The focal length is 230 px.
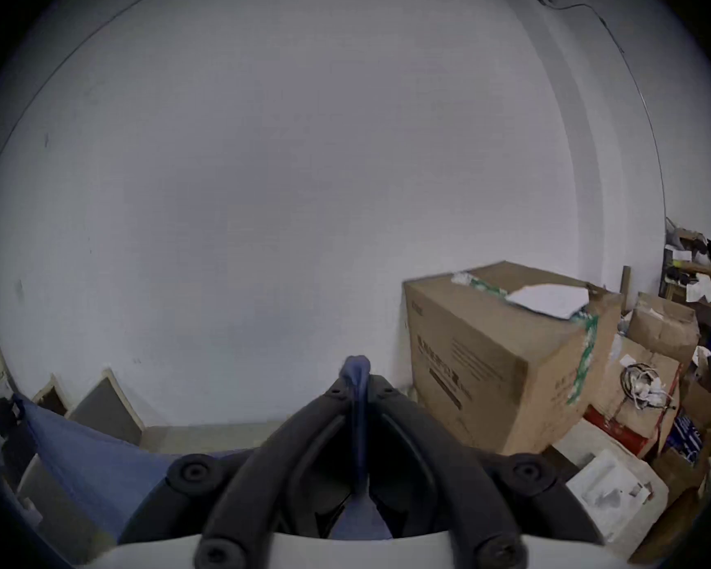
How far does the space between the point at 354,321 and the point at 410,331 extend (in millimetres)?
238

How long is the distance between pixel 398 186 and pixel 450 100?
1.504ft

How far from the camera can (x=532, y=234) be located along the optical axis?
2.999ft

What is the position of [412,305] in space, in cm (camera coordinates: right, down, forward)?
(21.1, 7.7, 84.3)

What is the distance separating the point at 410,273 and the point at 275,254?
500 millimetres

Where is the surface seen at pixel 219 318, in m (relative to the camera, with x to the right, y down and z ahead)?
(-0.509, 0.126, 0.772)

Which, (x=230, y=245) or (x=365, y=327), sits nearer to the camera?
(x=230, y=245)

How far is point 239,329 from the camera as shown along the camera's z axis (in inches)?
31.35

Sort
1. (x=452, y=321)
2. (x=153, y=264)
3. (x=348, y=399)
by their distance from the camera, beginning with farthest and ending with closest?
(x=153, y=264) → (x=452, y=321) → (x=348, y=399)

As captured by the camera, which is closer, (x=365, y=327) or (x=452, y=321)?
(x=452, y=321)

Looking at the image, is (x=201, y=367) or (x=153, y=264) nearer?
(x=153, y=264)

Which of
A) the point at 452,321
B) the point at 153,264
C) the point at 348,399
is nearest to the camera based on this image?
the point at 348,399

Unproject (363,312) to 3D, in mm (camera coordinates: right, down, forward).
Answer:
(29, 106, 880)

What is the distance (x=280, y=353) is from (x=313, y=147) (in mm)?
761

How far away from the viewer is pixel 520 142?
779 mm

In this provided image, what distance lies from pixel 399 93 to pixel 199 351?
126.6 cm

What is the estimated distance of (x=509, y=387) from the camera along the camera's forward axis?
1.204 ft

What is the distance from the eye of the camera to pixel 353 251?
81.5 centimetres

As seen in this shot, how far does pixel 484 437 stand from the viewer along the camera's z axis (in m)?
0.453

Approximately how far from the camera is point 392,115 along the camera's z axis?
0.694m

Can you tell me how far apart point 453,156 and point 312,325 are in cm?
85.7

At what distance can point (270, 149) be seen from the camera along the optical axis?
667 mm

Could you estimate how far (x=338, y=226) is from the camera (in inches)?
30.85
